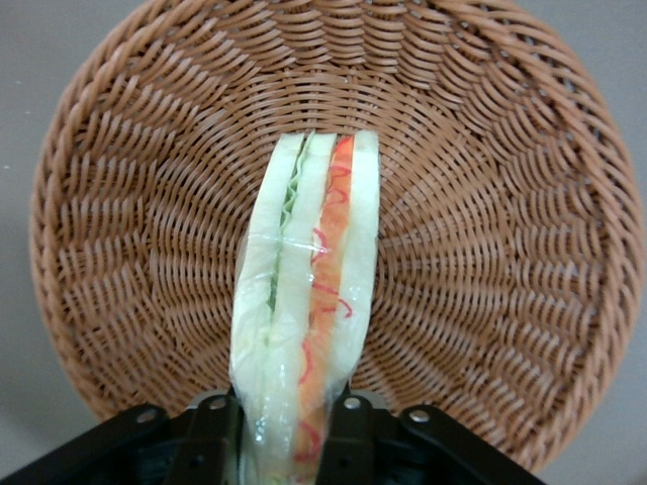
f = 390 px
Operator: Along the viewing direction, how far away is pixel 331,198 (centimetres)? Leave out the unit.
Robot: 16.6
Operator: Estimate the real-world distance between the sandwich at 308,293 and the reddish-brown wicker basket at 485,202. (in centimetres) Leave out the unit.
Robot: 12.3
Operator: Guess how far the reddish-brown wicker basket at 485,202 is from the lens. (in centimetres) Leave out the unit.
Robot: 21.3
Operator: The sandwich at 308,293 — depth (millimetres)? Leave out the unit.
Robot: 144
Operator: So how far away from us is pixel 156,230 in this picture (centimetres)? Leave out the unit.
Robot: 23.5
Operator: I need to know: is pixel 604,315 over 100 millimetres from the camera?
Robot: yes
